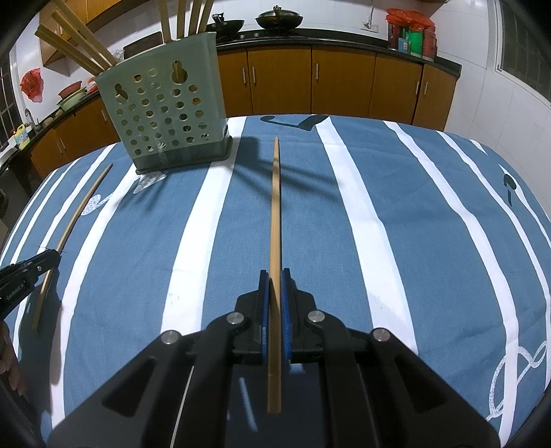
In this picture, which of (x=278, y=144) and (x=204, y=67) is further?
(x=278, y=144)

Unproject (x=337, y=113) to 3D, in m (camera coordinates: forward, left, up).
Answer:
(1.233, -0.425, 0.744)

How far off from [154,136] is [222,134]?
80 millimetres

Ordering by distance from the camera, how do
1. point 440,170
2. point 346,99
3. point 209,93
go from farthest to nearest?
point 346,99, point 440,170, point 209,93

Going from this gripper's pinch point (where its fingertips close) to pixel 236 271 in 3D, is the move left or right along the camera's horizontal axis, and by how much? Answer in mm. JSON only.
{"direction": "left", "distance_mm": 26}

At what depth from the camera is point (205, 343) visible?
0.06 metres

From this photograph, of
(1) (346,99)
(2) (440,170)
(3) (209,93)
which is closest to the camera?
(3) (209,93)

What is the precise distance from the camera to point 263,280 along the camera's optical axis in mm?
108

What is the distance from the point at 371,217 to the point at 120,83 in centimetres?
27.1

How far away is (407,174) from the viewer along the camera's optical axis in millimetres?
202

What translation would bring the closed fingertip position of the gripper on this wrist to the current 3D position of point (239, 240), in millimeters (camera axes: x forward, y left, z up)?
(25, 26, 25)

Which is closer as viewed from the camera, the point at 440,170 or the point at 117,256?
the point at 117,256

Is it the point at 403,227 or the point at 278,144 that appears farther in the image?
the point at 278,144

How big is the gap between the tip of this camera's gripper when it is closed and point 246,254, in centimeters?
3.1

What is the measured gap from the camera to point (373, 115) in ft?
3.98

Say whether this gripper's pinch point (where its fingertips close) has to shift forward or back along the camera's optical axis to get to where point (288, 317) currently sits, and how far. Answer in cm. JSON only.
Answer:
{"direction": "back", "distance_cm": 5.0}

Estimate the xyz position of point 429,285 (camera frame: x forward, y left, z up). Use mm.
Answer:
(118, -112, -44)

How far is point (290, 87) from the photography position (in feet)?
3.62

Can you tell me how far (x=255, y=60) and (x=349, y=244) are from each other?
128.3 cm

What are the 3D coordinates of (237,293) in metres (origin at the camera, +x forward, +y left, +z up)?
(0.127, 0.023, -0.043)

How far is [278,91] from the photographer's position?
3.693 ft

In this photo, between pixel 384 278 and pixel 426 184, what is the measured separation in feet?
0.47

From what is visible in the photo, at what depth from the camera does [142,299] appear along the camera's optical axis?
12.4cm

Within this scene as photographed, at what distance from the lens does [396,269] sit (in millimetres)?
130

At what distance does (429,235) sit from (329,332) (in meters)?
0.14

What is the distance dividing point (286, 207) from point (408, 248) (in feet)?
0.35

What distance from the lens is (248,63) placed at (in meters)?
0.97
